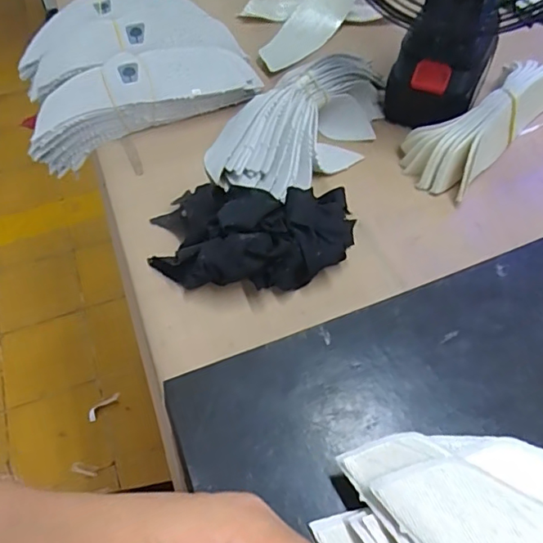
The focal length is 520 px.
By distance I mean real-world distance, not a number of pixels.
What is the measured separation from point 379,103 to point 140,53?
225 millimetres

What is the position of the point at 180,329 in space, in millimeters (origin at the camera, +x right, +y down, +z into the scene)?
(-63, 40, 360)

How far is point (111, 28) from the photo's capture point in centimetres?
48.7

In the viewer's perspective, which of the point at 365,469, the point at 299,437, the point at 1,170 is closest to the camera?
the point at 365,469

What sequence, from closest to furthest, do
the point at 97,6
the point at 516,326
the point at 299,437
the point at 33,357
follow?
the point at 299,437, the point at 516,326, the point at 97,6, the point at 33,357

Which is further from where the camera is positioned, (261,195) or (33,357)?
(33,357)

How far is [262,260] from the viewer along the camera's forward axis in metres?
0.355

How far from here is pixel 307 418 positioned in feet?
0.971

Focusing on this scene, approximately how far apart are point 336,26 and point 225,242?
0.363 meters

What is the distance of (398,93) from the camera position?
467mm

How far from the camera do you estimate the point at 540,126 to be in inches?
19.07

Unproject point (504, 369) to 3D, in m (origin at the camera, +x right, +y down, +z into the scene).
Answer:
(0.139, 0.058, 0.311)

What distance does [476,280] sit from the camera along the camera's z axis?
0.351 m

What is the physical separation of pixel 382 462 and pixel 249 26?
51.7 centimetres

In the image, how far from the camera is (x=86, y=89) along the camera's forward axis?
18.15 inches

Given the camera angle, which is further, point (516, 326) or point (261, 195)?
point (261, 195)

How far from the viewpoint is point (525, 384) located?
306 mm

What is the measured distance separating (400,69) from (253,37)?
0.215 meters

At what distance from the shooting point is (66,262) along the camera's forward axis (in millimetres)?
1339

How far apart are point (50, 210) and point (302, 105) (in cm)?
118.4

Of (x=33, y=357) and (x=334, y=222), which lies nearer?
(x=334, y=222)

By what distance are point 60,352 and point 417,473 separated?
1.112 meters

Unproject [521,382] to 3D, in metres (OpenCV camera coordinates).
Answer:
(0.147, 0.065, 0.307)
